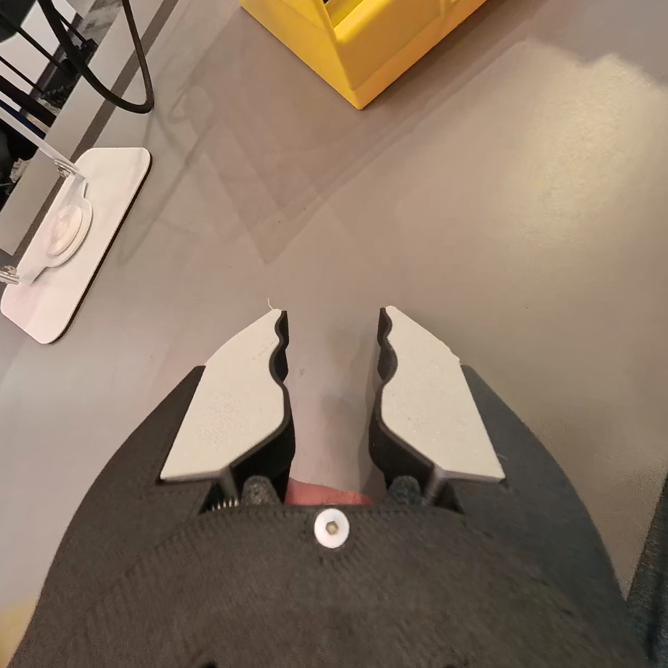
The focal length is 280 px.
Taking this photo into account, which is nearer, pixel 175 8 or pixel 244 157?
pixel 244 157

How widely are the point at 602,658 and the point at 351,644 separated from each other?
3.3 cm

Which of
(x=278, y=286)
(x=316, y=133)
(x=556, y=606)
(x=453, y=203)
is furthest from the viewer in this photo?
(x=316, y=133)

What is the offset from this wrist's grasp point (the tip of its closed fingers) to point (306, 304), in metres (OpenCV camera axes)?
(-0.017, -0.008, 0.031)

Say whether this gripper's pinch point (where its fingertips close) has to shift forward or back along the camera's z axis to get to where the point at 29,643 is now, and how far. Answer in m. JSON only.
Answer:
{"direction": "back", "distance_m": 0.102}

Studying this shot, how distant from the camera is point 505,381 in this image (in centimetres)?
12.4

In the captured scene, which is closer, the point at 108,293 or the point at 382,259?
the point at 382,259

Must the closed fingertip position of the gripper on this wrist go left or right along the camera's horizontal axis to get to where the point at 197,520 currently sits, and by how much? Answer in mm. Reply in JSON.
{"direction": "left", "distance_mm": 25}

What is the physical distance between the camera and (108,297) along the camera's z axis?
10.16 inches

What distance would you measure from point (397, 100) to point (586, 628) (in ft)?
0.818

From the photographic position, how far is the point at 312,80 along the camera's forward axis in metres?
0.229

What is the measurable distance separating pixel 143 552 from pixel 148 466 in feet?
0.060

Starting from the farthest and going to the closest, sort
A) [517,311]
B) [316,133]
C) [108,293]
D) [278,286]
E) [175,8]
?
[175,8], [108,293], [316,133], [278,286], [517,311]

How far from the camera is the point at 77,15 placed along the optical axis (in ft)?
9.953

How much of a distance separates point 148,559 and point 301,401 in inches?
4.47

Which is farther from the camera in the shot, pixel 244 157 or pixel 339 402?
pixel 244 157

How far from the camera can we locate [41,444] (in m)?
0.239

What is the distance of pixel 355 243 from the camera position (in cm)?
17.2

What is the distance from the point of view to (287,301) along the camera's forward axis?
0.180 metres

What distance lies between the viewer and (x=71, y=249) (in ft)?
0.957

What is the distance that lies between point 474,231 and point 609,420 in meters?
0.100

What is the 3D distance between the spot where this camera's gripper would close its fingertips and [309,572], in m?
0.110

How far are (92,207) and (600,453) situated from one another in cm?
45.9

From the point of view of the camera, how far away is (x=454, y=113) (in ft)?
0.556

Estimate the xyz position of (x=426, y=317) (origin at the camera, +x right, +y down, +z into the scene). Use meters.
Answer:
(0.047, -0.008, 0.144)

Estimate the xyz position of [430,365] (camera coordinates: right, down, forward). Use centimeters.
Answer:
(3.1, 1.0, 9.1)

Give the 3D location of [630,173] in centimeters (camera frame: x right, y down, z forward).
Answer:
(13.3, -7.2, 12.6)
